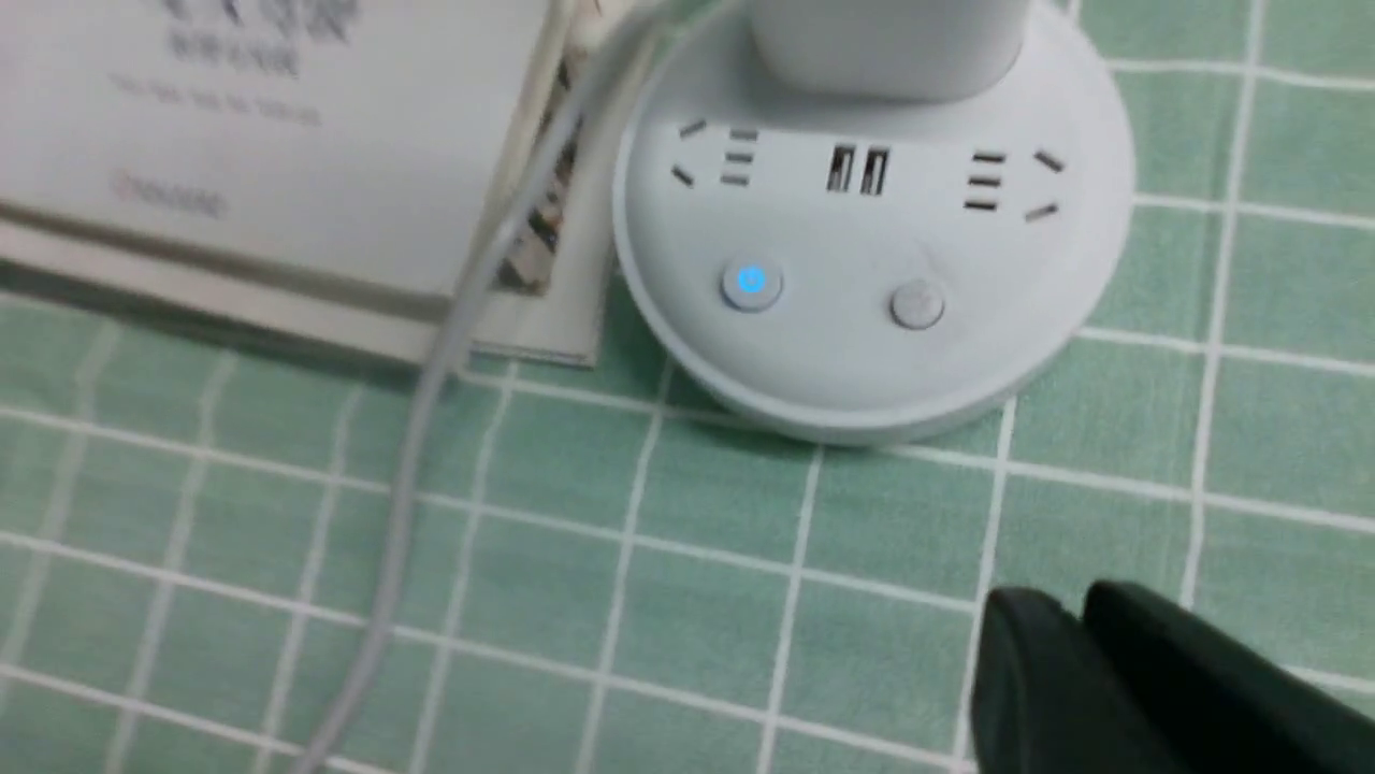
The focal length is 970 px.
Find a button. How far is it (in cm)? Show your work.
Position in the image: (752, 277)
Opposite edges: (722, 285), (781, 285)
Apparent span = 781 - 722 = 59 px
True span ≈ 1.5 cm
Distance from the camera = focal length · true span / apparent span = 970 · 1.5 / 59 = 24.7 cm
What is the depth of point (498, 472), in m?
0.285
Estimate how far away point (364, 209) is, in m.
0.269
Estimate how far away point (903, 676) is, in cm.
25.3
